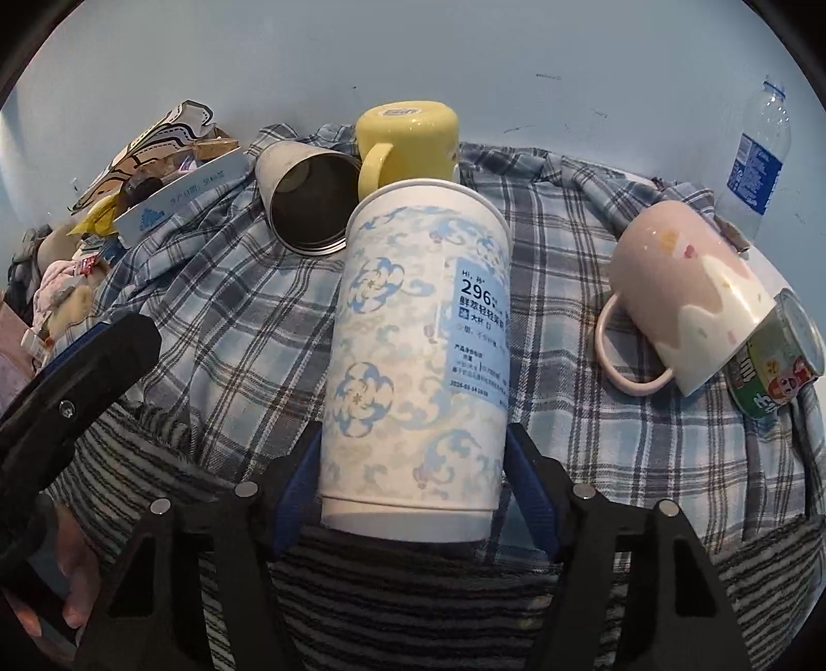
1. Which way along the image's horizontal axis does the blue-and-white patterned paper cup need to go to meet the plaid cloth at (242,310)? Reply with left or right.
Left.
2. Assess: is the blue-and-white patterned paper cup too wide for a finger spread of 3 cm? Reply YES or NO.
YES.
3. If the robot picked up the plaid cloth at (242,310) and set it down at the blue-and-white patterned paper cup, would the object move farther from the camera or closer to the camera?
Closer.
